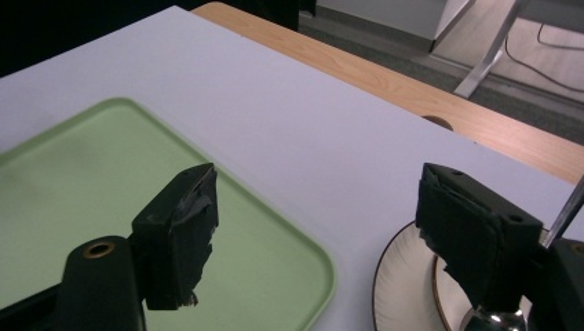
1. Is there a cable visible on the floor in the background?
Yes, a dark cable is lying on the floor in the background.
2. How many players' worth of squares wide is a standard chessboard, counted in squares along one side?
Eight squares
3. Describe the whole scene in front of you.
My two dark gripper fingers are above a pale tabletop, with a green tray on the left and round, dark-rimmed dishes at the lower right. A shiny metal object is by the right finger. Behind the pale surface there is a wooden edge, and the floor beyond has a cable and a slanted metallic leg.
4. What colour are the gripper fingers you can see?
Black
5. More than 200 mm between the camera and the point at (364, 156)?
yes
